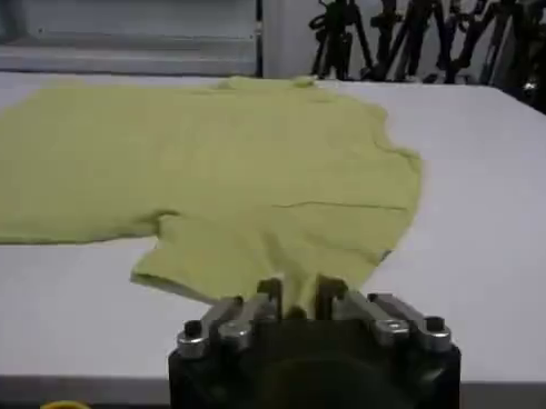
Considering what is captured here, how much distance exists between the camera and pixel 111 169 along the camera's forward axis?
14.47 inches

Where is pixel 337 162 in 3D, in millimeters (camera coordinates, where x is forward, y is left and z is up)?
(384, -68, 44)

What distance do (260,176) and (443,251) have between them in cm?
17.8

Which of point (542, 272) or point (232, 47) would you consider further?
point (232, 47)

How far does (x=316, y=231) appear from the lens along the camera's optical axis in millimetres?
281

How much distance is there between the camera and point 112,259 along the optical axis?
25.6 centimetres

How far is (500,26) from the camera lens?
114.7 centimetres

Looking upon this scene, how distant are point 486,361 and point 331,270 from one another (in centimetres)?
10.2

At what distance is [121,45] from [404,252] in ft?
4.294

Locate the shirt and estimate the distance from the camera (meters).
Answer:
(232,178), 0.354 meters

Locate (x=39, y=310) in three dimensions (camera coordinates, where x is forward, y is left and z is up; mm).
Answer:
(218, 135, -61)

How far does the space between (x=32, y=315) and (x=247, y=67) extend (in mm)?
981

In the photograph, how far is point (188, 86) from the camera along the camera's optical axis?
62.3cm

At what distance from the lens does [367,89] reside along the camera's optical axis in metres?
0.637

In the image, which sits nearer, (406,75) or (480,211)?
(480,211)

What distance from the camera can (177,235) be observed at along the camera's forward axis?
0.895 ft

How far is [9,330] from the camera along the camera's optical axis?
0.207 m

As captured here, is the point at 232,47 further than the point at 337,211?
Yes
